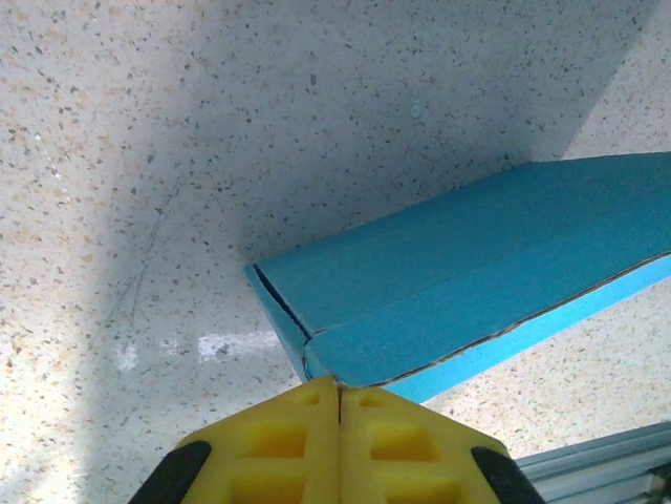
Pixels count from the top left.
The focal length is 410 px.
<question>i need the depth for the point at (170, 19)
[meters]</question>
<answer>0.194 m</answer>
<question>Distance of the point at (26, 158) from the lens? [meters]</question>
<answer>0.193 m</answer>
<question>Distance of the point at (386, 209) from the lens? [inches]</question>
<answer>10.0 in</answer>
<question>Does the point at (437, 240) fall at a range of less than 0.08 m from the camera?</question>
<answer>nope</answer>
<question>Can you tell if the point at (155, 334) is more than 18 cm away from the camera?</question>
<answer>yep</answer>
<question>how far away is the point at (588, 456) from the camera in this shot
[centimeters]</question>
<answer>37.7 cm</answer>
